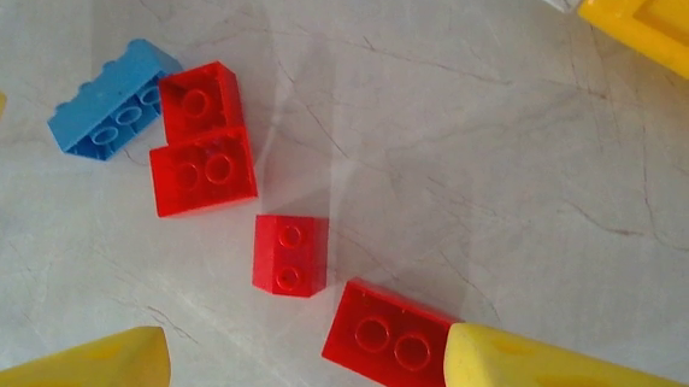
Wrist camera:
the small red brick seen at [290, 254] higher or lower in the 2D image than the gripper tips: higher
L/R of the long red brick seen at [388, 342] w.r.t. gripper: right
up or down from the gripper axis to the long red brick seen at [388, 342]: down
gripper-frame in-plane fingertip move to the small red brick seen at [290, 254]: 0.5 cm left, then 3.9 cm down
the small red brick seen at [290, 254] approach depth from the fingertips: 8.5 cm
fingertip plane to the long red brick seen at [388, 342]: 6.5 cm
